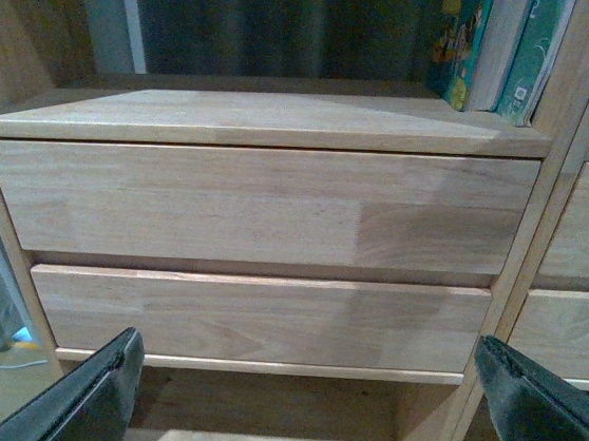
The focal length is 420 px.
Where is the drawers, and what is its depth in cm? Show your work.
Pixel: (250, 206)
Edge pixels: (5, 202), (518, 223)
Span in the image = √((518 − 5)² + (223 − 202)²) = 513 px
Real span ≈ 54.4 cm
Depth = focal length × real span / span in the image = 420 × 54.4 / 513 = 44.5 cm
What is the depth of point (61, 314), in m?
0.544
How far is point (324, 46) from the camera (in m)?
0.701
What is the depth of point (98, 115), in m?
0.432
